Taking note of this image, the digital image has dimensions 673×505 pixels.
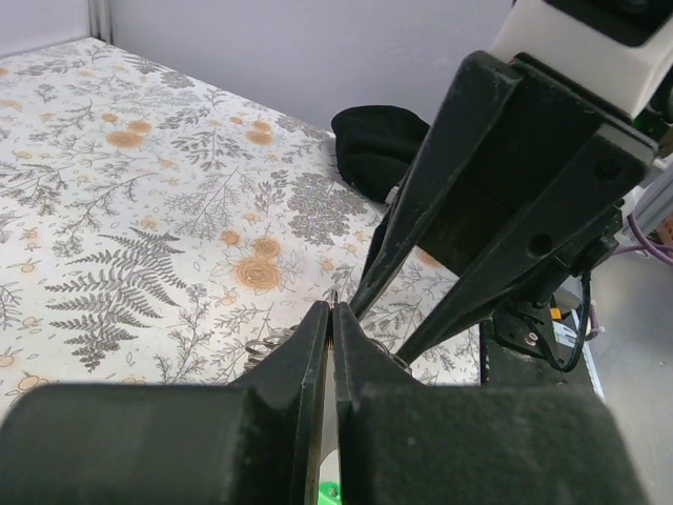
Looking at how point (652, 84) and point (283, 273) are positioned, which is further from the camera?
point (283, 273)

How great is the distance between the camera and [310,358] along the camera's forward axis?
93mm

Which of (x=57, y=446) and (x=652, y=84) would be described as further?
(x=652, y=84)

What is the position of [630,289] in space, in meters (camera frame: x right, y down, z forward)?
(0.419, 0.046, 0.581)

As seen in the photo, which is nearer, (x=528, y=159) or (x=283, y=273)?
(x=528, y=159)

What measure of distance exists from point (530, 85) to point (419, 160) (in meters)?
0.046

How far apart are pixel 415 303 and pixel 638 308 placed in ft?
1.142

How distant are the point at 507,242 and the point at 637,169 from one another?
4.6cm

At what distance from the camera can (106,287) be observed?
1.107ft

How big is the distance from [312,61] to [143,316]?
20.95 inches

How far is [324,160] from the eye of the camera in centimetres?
60.8

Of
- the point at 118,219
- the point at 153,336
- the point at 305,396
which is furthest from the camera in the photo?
the point at 118,219

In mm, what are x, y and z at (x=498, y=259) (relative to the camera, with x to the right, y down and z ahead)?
(60, 1, 152)

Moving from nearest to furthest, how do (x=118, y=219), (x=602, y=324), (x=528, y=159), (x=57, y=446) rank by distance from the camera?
(x=57, y=446), (x=528, y=159), (x=118, y=219), (x=602, y=324)

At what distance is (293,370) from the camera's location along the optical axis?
0.086 metres

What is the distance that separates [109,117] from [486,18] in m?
0.547

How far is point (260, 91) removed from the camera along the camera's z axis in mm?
735

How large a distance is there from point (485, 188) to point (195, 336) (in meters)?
0.254

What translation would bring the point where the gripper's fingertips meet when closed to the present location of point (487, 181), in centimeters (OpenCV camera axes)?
(6.6, -5.0, 2.1)

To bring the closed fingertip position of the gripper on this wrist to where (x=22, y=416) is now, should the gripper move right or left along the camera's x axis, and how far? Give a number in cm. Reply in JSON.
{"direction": "left", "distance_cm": 2.2}

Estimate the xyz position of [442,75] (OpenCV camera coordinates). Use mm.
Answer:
(165, -293, 652)

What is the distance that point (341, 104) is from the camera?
0.716 metres

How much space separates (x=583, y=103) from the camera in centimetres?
13.8

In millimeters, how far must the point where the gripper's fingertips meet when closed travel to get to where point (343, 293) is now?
267

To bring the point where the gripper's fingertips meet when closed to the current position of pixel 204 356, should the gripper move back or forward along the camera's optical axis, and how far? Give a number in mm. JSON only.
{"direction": "forward", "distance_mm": 169}

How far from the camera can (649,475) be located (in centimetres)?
35.4

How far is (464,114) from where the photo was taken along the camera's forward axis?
0.485 ft
